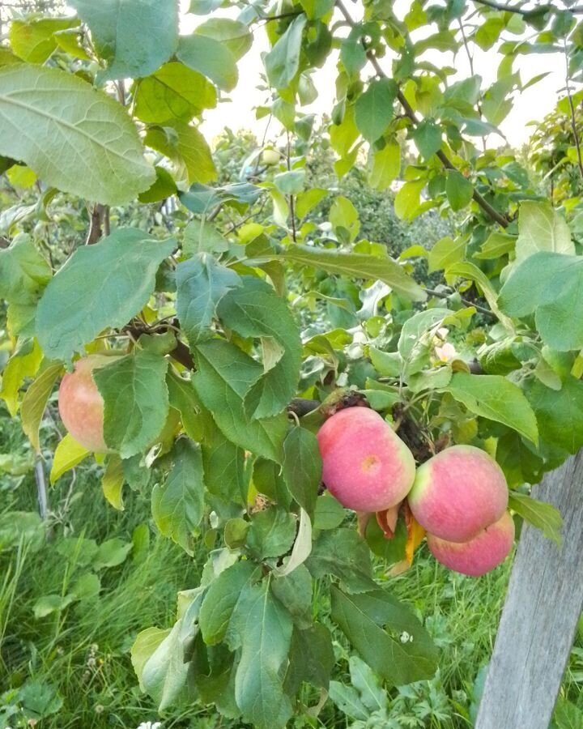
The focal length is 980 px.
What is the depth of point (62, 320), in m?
0.518
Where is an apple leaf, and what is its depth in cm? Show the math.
Pixel: (98, 291)
Endpoints: (40, 343), (172, 239)
Apparent span = √((172 − 40)² + (343 − 239)²) = 168 px
Actual span ≈ 8.9 cm
Depth = focal length × actual span / apparent span = 980 × 8.9 / 168 = 51.9 cm
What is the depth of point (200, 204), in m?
0.575
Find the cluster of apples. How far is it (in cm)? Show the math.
Pixel: (427, 488)
Endpoints: (319, 430), (513, 540)
Apparent span = √((513 − 319)² + (540 − 430)²) = 223 px
Actual span ≈ 14.5 cm
Depth = focal length × actual span / apparent span = 980 × 14.5 / 223 = 63.7 cm
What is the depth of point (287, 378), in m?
0.561
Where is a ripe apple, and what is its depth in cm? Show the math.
Pixel: (364, 460)
Endpoints: (335, 414), (393, 505)
Apparent span = √((393 − 335)² + (505 − 414)²) = 108 px
Actual span ≈ 7.0 cm
Depth = focal length × actual span / apparent span = 980 × 7.0 / 108 = 63.5 cm
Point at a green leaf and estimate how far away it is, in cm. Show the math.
Pixel: (357, 268)
Endpoints: (284, 249), (422, 289)
Apparent span = √((422 − 284)² + (289 − 249)²) = 144 px
Actual span ≈ 8.5 cm
Depth = focal length × actual span / apparent span = 980 × 8.5 / 144 = 57.8 cm
